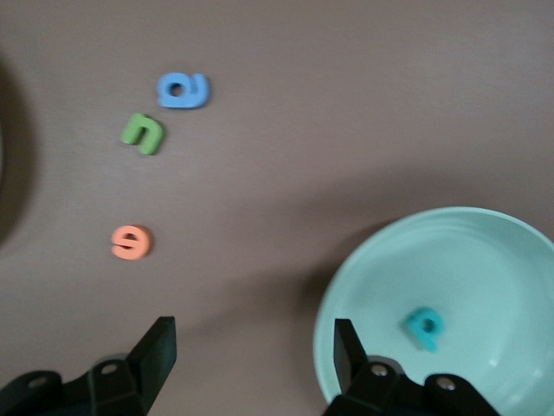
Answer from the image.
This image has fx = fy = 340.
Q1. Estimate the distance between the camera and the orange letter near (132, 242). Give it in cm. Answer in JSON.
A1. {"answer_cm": 24.6}

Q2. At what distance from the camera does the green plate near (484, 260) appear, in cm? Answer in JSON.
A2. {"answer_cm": 25.5}

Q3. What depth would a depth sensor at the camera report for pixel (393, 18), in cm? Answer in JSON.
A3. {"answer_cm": 24.2}

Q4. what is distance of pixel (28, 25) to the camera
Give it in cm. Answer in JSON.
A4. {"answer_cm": 23.7}

